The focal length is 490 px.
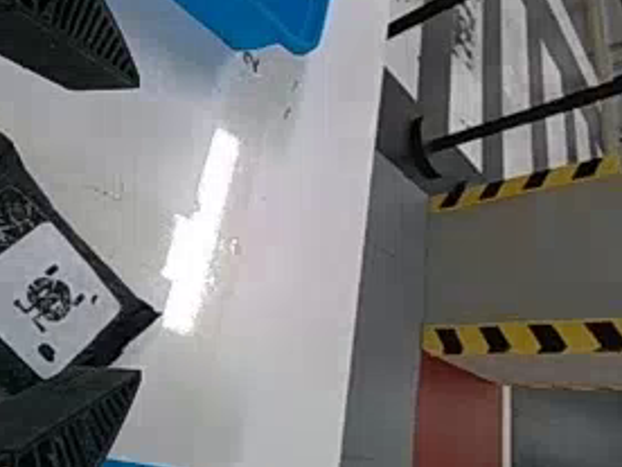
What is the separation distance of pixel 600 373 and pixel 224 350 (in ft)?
6.554

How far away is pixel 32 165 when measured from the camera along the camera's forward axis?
28.5 centimetres

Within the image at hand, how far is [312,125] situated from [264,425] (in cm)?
27.9

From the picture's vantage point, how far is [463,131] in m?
2.228

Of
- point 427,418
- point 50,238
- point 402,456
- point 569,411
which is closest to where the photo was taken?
point 50,238

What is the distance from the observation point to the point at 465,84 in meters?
2.902

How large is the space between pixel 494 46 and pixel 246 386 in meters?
3.676

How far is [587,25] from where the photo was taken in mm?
5968

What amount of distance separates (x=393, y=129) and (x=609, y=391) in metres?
3.503

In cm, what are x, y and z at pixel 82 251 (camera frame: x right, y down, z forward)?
(-13.0, 1.0, 28.0)

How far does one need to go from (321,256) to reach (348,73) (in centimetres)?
22.2

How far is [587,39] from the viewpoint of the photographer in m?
5.973

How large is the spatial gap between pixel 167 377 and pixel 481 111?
3.045 meters

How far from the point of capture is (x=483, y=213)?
2058mm

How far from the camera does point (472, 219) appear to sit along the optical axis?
2078 millimetres

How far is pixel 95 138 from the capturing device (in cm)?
31.7

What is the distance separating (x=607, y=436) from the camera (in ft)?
12.667

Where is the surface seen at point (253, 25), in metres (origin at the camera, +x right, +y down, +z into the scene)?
(-0.046, -0.166, 0.389)

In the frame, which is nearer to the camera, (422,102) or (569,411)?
(422,102)

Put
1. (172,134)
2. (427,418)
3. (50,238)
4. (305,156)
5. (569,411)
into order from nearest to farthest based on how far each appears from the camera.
(50,238)
(172,134)
(305,156)
(427,418)
(569,411)

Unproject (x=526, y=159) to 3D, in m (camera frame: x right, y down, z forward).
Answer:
(1.587, -0.549, 3.566)

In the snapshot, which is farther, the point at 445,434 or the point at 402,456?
the point at 445,434

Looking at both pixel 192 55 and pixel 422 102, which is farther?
pixel 422 102
